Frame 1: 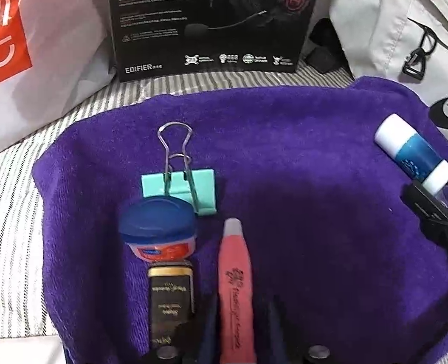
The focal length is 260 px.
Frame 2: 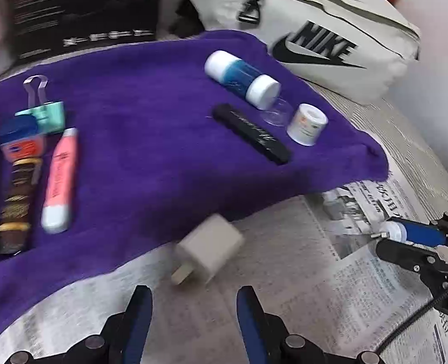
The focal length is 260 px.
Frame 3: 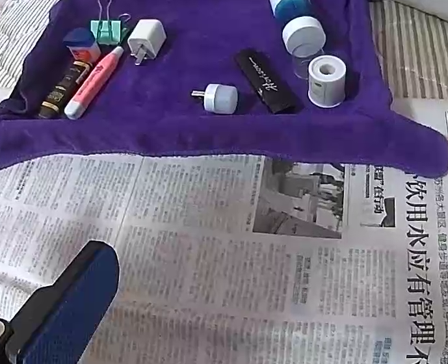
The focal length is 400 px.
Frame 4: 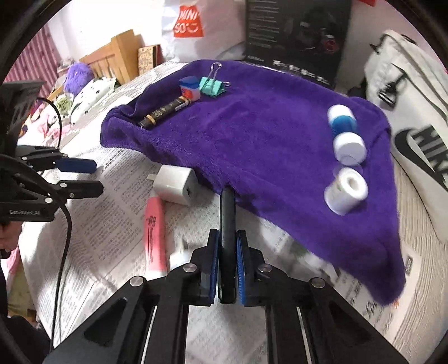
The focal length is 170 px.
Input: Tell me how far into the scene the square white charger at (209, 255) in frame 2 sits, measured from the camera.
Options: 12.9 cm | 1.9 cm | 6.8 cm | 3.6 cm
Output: 12.9 cm
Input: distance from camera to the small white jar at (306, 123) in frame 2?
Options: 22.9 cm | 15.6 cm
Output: 22.9 cm
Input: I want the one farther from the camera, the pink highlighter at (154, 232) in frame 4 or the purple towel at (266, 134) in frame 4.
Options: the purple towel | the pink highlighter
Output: the purple towel
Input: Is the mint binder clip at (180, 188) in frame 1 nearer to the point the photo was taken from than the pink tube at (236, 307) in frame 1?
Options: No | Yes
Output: No
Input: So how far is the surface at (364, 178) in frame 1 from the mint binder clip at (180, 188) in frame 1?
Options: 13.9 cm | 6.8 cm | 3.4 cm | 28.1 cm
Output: 13.9 cm
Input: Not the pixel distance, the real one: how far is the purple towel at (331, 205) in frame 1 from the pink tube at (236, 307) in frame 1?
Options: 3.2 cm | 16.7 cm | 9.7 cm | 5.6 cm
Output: 9.7 cm
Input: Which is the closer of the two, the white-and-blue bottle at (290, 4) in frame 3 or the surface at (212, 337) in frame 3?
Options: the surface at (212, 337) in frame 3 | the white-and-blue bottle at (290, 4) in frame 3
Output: the surface at (212, 337) in frame 3
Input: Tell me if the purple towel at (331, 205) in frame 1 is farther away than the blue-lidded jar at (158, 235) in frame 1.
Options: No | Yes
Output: Yes
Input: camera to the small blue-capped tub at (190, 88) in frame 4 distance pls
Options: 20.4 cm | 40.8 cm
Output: 20.4 cm
